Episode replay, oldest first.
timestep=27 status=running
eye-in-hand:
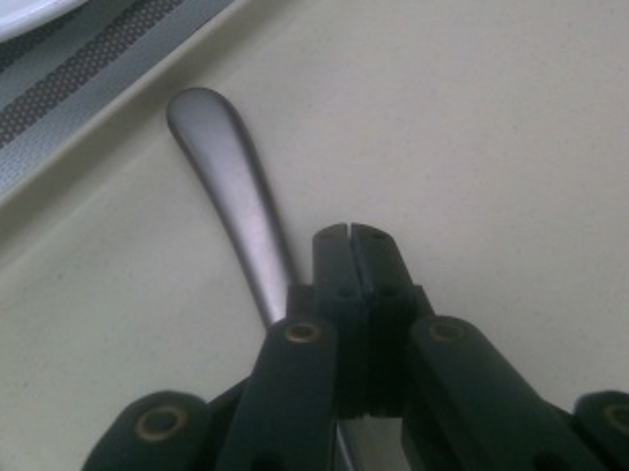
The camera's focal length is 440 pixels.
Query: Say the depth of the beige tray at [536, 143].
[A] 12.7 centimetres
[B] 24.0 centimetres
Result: A
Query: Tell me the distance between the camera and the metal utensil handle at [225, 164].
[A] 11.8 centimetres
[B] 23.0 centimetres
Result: A
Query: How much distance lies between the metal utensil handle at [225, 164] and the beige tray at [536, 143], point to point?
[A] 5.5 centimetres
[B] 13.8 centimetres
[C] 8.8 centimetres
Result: C
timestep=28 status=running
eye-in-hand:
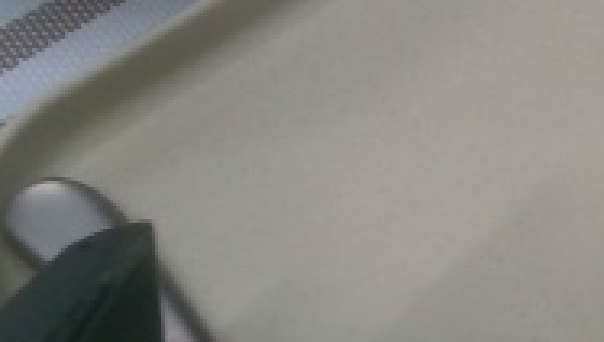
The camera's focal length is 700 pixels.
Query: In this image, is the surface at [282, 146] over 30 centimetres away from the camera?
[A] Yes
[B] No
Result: B
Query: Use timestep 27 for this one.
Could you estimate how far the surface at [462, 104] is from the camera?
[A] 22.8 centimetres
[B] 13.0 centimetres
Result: B
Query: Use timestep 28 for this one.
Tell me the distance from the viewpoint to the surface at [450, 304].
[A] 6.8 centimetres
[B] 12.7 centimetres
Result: B
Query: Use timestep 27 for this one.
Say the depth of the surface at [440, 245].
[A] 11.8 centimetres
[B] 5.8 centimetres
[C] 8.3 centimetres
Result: A
